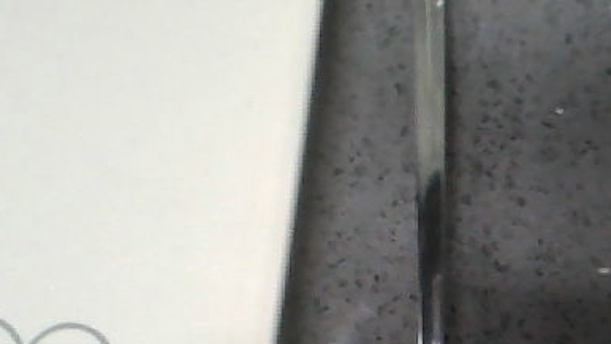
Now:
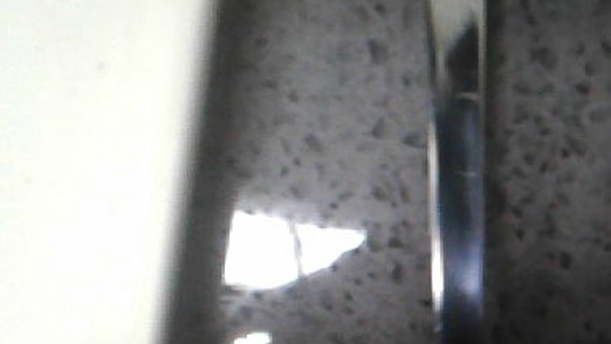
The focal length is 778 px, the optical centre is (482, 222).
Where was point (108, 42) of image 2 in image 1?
[256, 91]
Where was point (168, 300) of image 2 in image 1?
[286, 237]
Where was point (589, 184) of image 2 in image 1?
[530, 154]
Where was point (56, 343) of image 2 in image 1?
[220, 266]
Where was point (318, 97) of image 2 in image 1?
[371, 115]
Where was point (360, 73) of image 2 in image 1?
[394, 100]
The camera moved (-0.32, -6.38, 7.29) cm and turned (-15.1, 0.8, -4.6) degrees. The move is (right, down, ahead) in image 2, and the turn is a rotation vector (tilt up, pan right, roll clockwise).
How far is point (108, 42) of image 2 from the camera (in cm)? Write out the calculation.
Match in image 1: (256, 91)
Lens distortion: small
Corrected for the turn = (256, 91) rotated by (15.1, -0.8, 4.6) degrees = (245, -157)
Shift in y = -157 − 42 = -199 px
Pixels from centre = -157 − 222 = -379 px
Depth = (focal length × move down − pixels from centre × move ahead) / shift = (778 × (-6.38) − (-379) × 7.29) / (-199) = (-4963.64 − (-2762.91)) / (-199) = -2200.73 / (-199) = 11.1 cm
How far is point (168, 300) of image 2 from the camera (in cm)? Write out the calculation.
Match in image 1: (286, 237)
Lens distortion: small
Corrected for the turn = (286, 237) rotated by (15.1, -0.8, 4.6) degrees = (276, 11)
Shift in y = 11 − 300 = -289 px
Pixels from centre = 11 − 222 = -211 px
Depth = (focal length × move down − pixels from centre × move ahead) / shift = (778 × (-6.38) − (-211) × 7.29) / (-289) = (-4963.64 − (-1538.19)) / (-289) = -3425.45 / (-289) = 11.9 cm
